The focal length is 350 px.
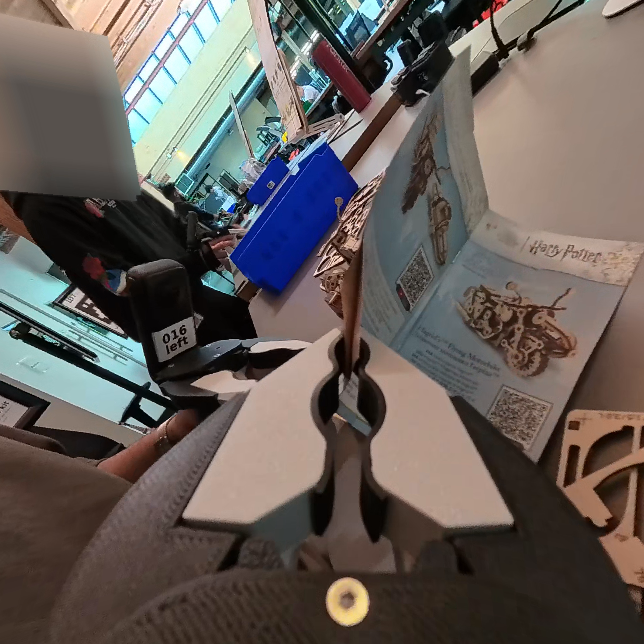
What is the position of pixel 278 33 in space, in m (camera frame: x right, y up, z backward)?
(-0.410, 2.899, -3.988)

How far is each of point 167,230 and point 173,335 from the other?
3.388ft

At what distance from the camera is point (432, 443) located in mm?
76

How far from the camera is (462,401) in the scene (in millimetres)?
88

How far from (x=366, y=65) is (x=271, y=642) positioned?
17.142ft

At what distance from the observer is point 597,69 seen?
12.51 inches

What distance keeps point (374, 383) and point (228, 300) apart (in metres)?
1.283

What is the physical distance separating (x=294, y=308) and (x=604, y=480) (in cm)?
50.9

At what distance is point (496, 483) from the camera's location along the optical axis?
0.065 meters

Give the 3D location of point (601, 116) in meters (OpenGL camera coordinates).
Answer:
(0.216, 0.156, -0.272)

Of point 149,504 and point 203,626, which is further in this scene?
point 149,504

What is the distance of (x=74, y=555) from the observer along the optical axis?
240mm

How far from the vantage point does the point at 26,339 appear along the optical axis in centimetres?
86.3

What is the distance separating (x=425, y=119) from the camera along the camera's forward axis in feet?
0.550

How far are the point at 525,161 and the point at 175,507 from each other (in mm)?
372

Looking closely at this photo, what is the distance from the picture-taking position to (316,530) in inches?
2.86

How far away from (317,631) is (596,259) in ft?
0.768

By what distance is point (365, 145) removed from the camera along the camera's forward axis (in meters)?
0.913

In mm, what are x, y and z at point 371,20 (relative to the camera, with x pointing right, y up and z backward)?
(679, 3844, -4958)
